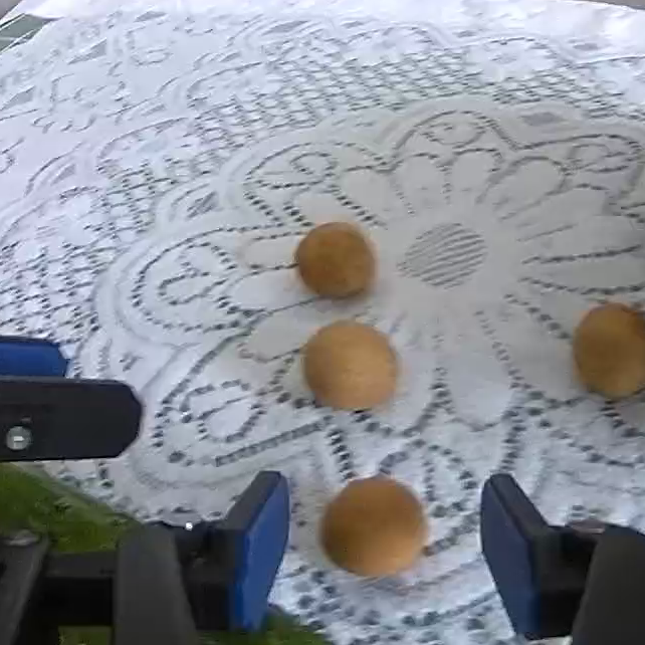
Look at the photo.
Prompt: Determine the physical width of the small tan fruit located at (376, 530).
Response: Just about 25 millimeters.

